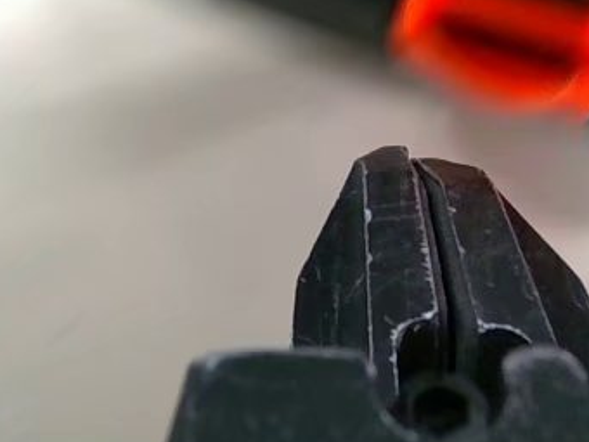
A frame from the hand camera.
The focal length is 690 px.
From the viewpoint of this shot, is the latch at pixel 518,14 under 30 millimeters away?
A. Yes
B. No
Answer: B. No
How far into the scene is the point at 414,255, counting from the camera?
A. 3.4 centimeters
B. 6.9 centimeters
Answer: B. 6.9 centimeters
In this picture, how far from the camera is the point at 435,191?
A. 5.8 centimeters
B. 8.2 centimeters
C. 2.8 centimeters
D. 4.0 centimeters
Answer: B. 8.2 centimeters
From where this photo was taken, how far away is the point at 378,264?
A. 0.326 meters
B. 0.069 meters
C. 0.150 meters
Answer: B. 0.069 meters
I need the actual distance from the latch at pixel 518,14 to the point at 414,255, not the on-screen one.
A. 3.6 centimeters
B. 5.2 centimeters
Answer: A. 3.6 centimeters
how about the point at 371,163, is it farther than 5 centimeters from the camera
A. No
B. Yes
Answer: B. Yes
